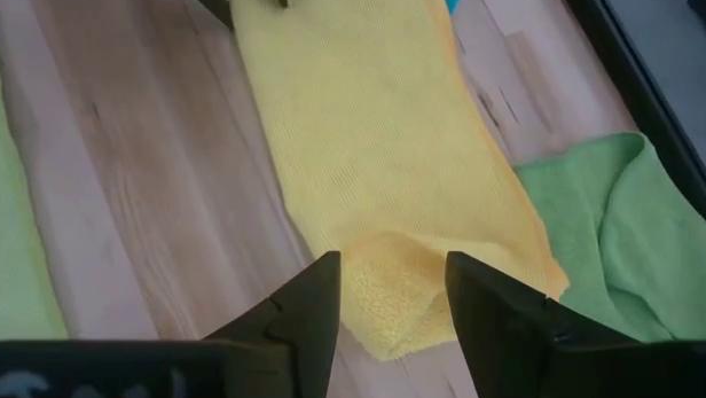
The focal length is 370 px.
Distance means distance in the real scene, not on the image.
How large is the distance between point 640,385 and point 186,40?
25.6 cm

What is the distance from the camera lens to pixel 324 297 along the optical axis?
0.078 metres

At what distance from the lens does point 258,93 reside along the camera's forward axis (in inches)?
8.95

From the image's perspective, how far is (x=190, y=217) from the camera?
201 mm

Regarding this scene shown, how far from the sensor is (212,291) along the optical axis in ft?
0.640

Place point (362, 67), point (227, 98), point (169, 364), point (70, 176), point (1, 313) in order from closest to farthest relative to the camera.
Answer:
point (169, 364), point (1, 313), point (70, 176), point (227, 98), point (362, 67)

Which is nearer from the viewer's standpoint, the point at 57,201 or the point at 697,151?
the point at 57,201

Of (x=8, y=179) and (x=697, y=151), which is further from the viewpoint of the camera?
(x=697, y=151)

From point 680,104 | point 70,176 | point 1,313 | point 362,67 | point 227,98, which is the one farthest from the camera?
point 680,104

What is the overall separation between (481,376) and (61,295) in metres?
0.191

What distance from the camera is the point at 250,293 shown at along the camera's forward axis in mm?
200

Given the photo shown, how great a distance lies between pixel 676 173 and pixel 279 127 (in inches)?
13.08

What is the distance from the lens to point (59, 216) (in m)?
0.184

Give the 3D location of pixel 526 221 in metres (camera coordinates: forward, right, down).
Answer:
(0.230, 0.109, 0.014)

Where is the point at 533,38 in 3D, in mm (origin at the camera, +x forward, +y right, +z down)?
(314, 155, -137)

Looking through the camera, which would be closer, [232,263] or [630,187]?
[232,263]

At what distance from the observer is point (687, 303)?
0.273m

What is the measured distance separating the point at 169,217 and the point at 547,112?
0.285m

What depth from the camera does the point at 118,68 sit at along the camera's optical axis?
21.1 centimetres

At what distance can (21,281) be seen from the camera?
0.172 meters

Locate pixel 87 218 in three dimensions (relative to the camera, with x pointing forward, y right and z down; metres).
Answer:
(0.187, -0.133, 0.010)

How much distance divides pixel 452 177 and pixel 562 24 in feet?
0.688

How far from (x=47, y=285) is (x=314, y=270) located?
160 mm
